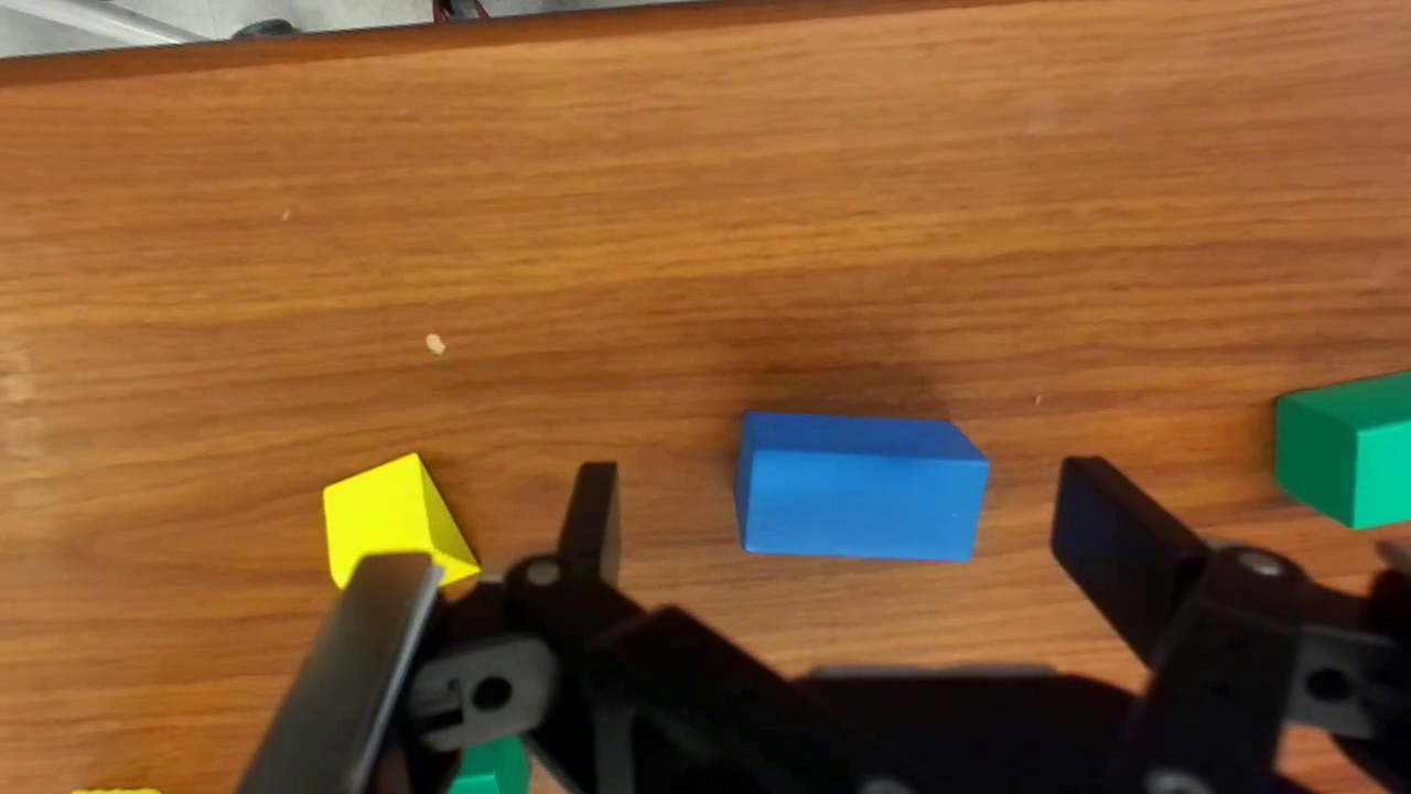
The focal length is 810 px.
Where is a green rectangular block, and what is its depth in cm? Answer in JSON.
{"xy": [1352, 447], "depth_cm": 21.4}
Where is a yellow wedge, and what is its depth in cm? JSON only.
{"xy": [380, 510], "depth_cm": 22.2}
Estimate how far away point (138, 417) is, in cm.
22.3
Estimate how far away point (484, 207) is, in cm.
21.0
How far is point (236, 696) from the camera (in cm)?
25.1
